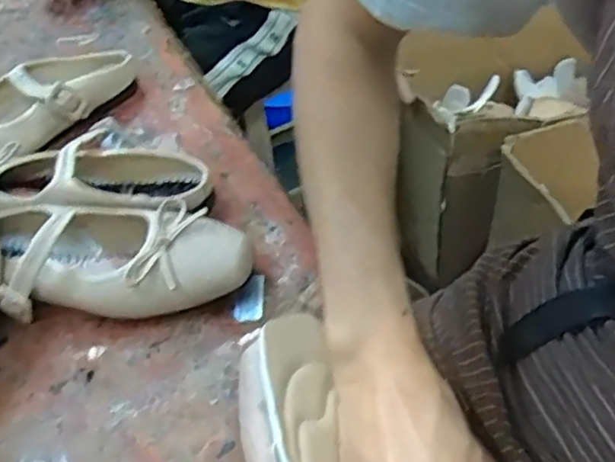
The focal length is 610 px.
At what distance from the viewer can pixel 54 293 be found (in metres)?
0.437

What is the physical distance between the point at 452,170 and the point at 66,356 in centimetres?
66.9

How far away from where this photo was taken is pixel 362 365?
12.75 inches

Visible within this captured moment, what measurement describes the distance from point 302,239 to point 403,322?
16.1cm

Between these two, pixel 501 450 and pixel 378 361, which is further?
pixel 501 450

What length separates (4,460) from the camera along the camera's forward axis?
1.251 ft

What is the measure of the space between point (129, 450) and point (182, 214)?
165 millimetres

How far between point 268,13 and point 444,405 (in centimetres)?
70.9

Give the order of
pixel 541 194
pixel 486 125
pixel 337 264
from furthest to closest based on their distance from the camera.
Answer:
pixel 486 125 → pixel 541 194 → pixel 337 264

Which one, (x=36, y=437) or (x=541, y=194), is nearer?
(x=36, y=437)

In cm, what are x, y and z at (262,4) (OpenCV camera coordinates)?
(-6.5, -32.4, 87.8)

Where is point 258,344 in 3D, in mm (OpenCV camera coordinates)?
(-29, 66, 357)

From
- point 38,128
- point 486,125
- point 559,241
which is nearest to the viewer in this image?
point 559,241

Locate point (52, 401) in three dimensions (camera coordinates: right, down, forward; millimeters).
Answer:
(-168, 113, 407)

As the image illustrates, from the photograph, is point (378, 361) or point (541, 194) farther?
point (541, 194)

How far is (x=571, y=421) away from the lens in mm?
357

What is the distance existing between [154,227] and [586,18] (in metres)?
0.308

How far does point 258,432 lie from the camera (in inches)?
12.94

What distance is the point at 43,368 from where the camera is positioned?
0.424 m

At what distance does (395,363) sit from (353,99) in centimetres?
15.5

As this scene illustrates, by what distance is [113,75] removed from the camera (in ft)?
2.021

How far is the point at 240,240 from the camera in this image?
439 mm

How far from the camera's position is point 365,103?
36.3cm
